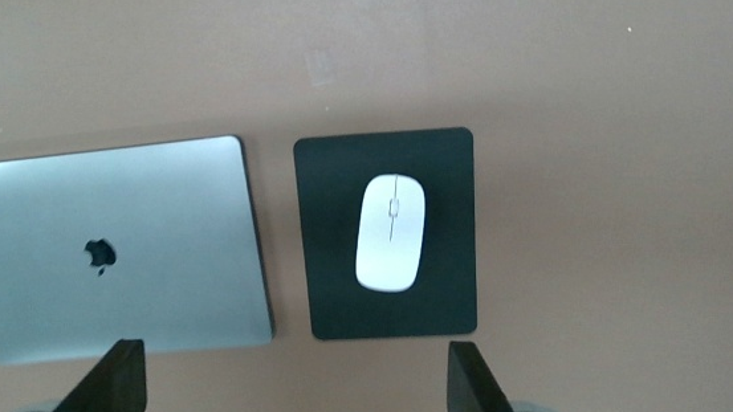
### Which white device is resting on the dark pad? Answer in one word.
Mouse

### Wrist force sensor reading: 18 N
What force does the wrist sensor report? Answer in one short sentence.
The wrist sensor reports a force of 18 N.

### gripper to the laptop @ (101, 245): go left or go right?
Left.

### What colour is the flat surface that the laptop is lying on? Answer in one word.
Brown

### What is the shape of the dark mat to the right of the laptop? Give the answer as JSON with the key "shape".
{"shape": "rectangle"}

